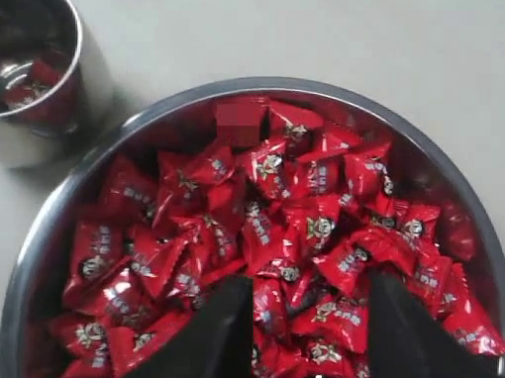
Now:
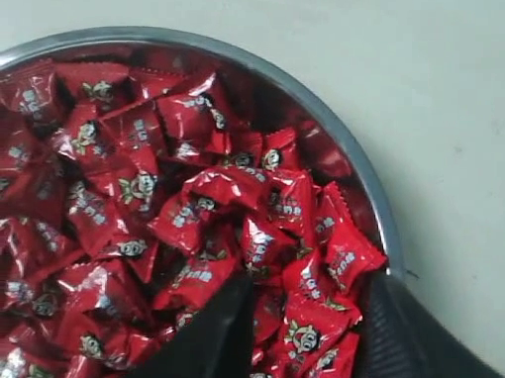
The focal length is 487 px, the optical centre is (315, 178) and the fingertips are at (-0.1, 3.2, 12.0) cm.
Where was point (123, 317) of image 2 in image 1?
[273, 334]
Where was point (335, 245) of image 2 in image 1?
[456, 321]
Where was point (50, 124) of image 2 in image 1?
[244, 146]
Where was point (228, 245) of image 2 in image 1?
[367, 295]
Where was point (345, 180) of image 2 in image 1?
[470, 266]
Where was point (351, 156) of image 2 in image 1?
[488, 250]
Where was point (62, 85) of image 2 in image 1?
[268, 118]
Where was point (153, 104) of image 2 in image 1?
[341, 158]
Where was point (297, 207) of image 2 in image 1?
[433, 279]
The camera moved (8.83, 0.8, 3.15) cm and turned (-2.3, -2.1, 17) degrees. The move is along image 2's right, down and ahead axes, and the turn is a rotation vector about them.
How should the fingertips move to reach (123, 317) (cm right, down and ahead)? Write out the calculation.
Same point in image 1: (273, 334)
Lens distortion: small
Corrected for the turn = (273, 334) rotated by (2.3, 2.1, -17) degrees = (335, 316)
Parallax in x = 335 - 123 = 212 px
Pixels from centre = 335 - 315 = 20 px
Depth = (focal length × move right - pixels from centre × move ahead) / parallax = (487 × 8.83 - 20 × 3.15) / 212 = (4300.21 - 63) / 212 = 4237.21 / 212 = 20.0 cm
Right of the camera = (x - centre x) × depth / focal length = (123 - 315) × 20.0 / 487 = -7.9 cm
Down from the camera = (y - centre y) × depth / focal length = (317 - 178) × 20.0 / 487 = 5.7 cm
Offset = (right, down, depth) - fingertips = (-7.9, 5.7, 20.0) - (-0.1, 3.2, 12.0) = (-7.8, 2.5, 8.0) cm
Between the fingers? no
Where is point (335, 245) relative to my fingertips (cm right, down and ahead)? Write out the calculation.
Same point in image 1: (456, 321)
Lens distortion: small
Corrected for the turn = (456, 321) rotated by (2.3, 2.1, -17) degrees = (507, 252)
Parallax in x = 507 - 335 = 172 px
Pixels from centre = 507 - 315 = 192 px
Depth = (focal length × move right - pixels from centre × move ahead) / parallax = (487 × 8.83 - 192 × 3.15) / 172 = (4300.21 - 604.8) / 172 = 3695.41 / 172 = 21.5 cm
Right of the camera = (x - centre x) × depth / focal length = (335 - 315) × 21.5 / 487 = 0.9 cm
Down from the camera = (y - centre y) × depth / focal length = (245 - 178) × 21.5 / 487 = 3.0 cm
Offset = (right, down, depth) - fingertips = (0.9, 3.0, 21.5) - (-0.1, 3.2, 12.0) = (1.0, -0.2, 9.5) cm
Between the fingers? no
